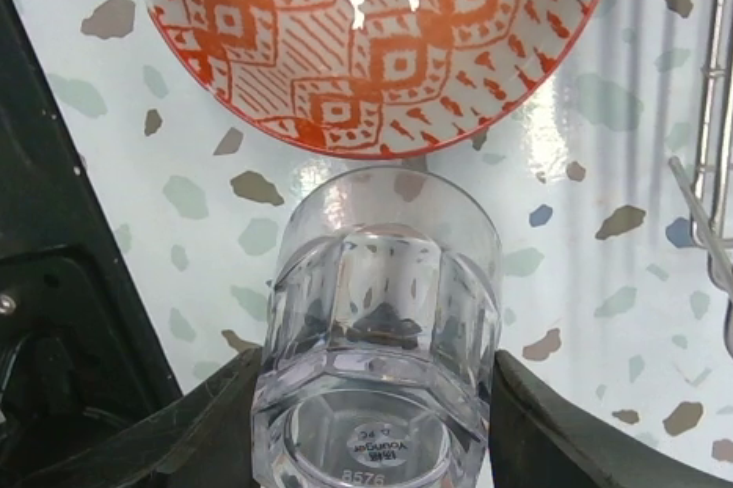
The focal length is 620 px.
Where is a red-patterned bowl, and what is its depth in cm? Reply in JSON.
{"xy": [361, 27], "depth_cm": 19.1}
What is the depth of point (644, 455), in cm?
8.4
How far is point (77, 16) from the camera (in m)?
0.205
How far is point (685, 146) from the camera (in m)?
0.222
